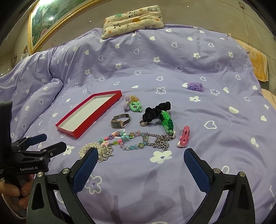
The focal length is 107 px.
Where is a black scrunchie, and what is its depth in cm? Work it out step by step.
Position in the image: (156, 110)
Edges: (142, 118), (169, 102)
Apparent size = √((169 − 142)² + (118 − 102)²) = 31 px
Actual size ≈ 8.7 cm
Distance = focal length × actual size / apparent size = 107 × 8.7 / 31 = 30.0 cm
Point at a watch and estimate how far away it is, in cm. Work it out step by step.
Position in the image: (120, 120)
Edges: (110, 123), (130, 118)
Apparent size = √((130 − 110)² + (123 − 118)²) = 21 px
Actual size ≈ 6.1 cm
Distance = focal length × actual size / apparent size = 107 × 6.1 / 21 = 31.1 cm
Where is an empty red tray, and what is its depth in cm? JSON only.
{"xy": [81, 132], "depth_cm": 30.0}
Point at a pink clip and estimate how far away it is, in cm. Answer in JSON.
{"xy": [184, 136], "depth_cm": 22.0}
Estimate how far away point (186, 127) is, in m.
0.23
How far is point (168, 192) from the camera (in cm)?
13.1
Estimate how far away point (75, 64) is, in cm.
63.8
